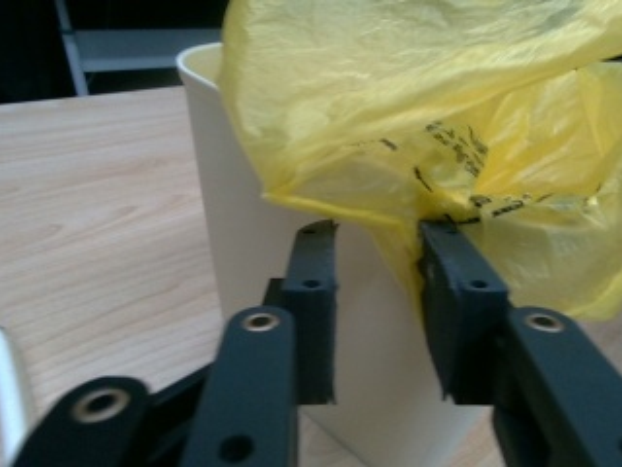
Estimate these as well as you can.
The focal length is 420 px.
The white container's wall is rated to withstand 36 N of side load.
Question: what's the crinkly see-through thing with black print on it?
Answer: A yellow plastic bag

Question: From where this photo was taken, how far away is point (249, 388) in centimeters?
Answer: 5.4 centimetres.

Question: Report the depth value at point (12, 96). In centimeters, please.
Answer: 173.1 centimetres.

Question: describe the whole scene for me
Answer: A black two-jaw gripper is in front of a white bin standing on a light wood-grain surface. A thin yellow plastic bag hangs over the bin's rim and down by the right jaw. The background at the top left is dark, with a pale grey structure.

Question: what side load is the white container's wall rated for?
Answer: It's rated for 36 N of side load.

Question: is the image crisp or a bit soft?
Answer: A bit soft and grainy

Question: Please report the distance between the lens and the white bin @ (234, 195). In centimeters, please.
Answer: 16.6 centimetres.

